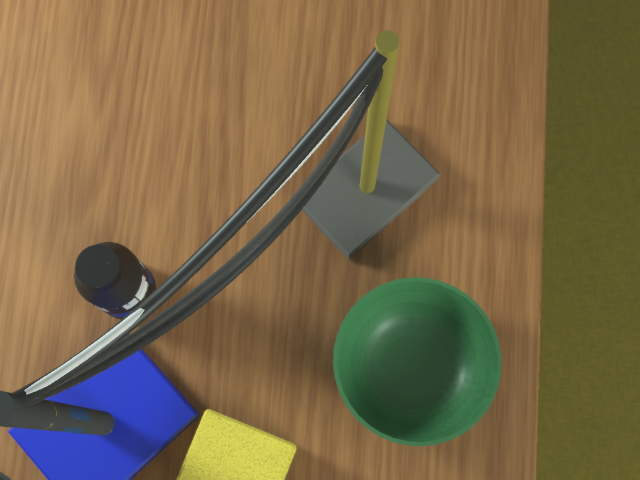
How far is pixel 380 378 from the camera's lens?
2.504 ft

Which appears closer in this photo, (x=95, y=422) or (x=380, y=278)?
(x=95, y=422)

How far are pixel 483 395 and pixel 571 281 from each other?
0.92 meters

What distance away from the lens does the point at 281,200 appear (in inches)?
31.39

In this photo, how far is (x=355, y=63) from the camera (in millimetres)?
821

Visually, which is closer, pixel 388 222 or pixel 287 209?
pixel 287 209

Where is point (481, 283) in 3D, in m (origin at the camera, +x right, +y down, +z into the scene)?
(0.125, 0.034, 0.782)

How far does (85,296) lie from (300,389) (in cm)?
17.7

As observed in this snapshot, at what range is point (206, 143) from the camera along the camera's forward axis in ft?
2.65

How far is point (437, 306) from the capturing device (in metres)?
0.76

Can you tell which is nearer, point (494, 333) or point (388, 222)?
point (494, 333)

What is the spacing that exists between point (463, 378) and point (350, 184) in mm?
171

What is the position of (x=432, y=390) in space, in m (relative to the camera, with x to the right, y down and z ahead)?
(0.085, 0.113, 0.761)

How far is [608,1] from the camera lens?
1.70 m

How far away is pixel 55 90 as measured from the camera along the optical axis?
32.21 inches

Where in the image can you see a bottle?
(112, 278)

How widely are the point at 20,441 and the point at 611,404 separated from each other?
1.06 metres

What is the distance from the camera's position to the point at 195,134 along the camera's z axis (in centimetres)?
80.9
